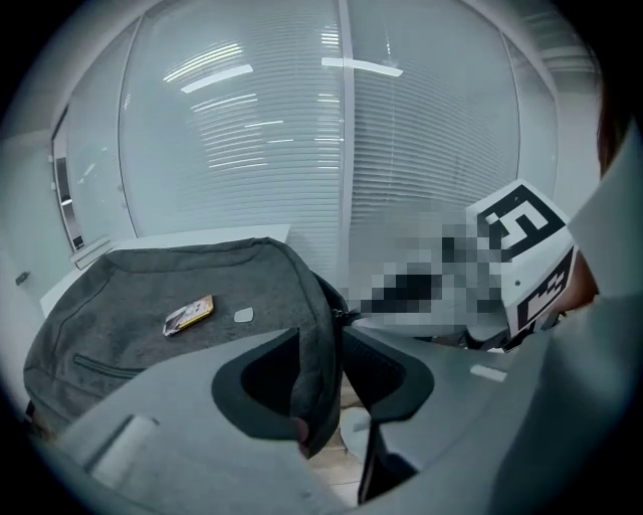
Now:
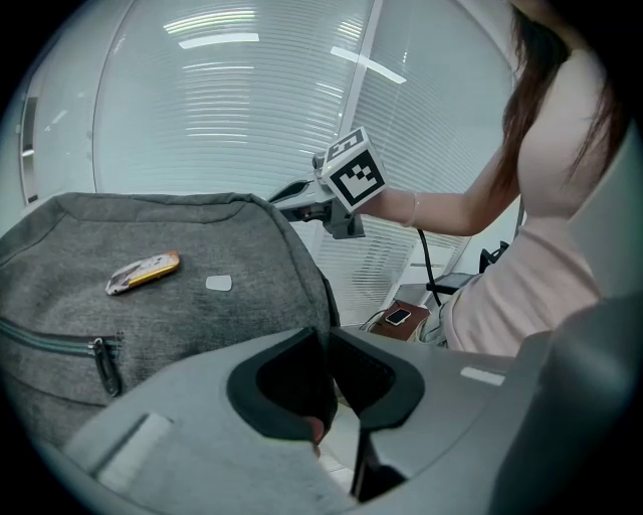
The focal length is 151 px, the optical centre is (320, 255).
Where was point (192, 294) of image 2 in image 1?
[224, 329]
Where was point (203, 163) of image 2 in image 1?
[226, 197]
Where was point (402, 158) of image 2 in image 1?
[415, 147]
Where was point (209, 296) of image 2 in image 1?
[237, 328]
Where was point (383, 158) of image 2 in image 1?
[395, 150]
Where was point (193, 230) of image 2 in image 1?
[222, 272]
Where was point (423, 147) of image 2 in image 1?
[435, 129]
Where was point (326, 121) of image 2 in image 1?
[327, 130]
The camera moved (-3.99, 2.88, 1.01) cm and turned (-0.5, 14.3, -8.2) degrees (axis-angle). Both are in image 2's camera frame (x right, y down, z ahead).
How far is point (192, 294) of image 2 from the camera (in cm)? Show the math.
Same point in image 1: (224, 329)
Lens distortion: too large to triangulate
Depth by eye ≈ 9.6 cm
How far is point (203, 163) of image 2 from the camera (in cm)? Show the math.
Same point in image 1: (226, 197)
Lens distortion: too large to triangulate
Depth by eye ≈ 39.0 cm
